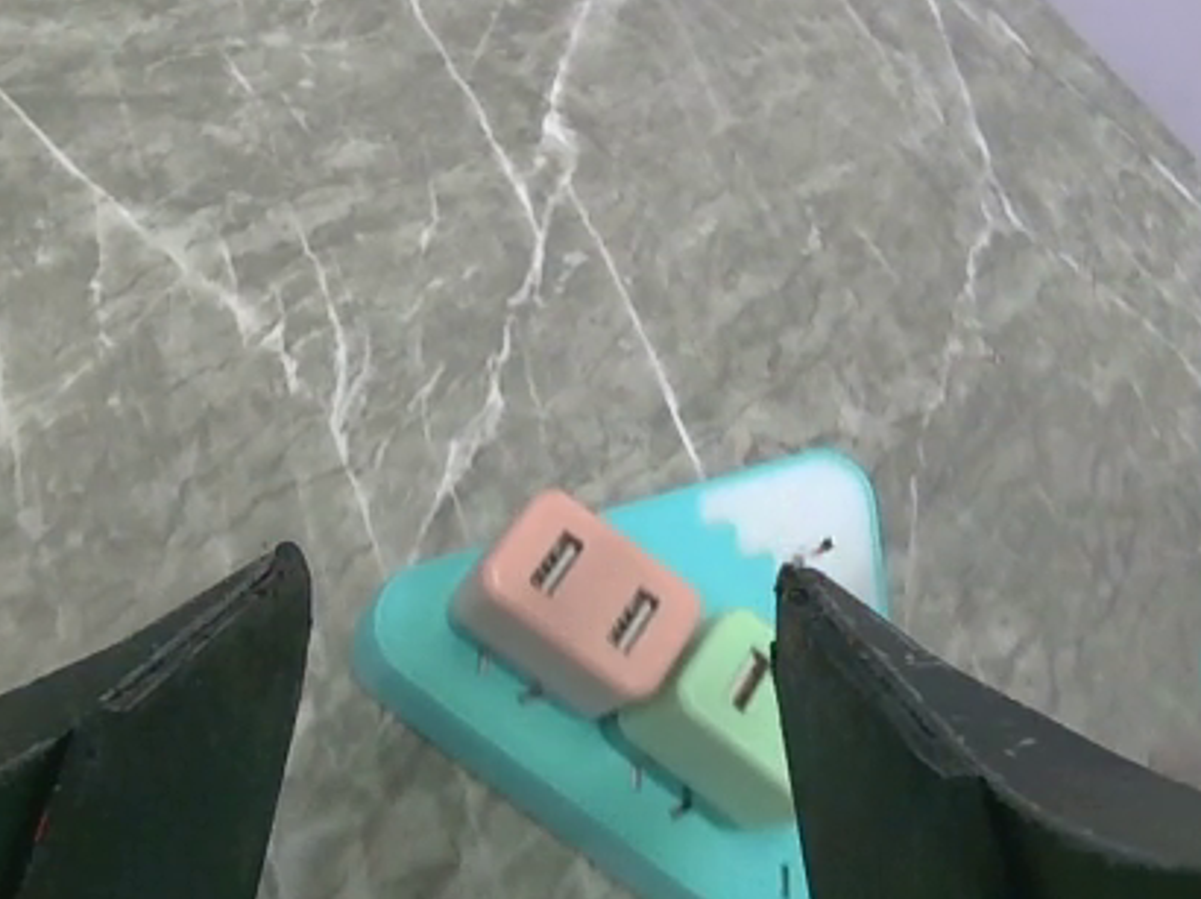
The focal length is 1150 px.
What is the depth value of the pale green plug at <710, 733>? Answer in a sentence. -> Along the camera's viewing axis, the pale green plug at <710, 733> is 8.5 inches out.
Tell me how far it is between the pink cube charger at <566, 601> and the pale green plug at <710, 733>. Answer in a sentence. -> The straight-line distance between the pink cube charger at <566, 601> and the pale green plug at <710, 733> is 1.4 inches.
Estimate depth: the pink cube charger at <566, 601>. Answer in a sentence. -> The range from the camera to the pink cube charger at <566, 601> is 8.4 inches.
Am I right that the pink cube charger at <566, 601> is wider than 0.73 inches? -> yes
